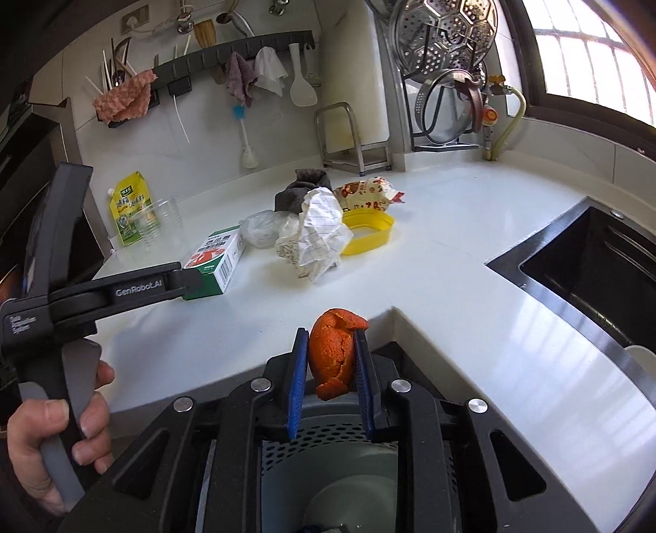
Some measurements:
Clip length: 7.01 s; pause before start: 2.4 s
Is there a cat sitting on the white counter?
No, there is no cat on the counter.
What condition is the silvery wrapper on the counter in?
Crumpled
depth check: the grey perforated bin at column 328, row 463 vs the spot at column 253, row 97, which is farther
spot at column 253, row 97
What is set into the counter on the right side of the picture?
A black sink
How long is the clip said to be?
The clip is 7.01 s long.
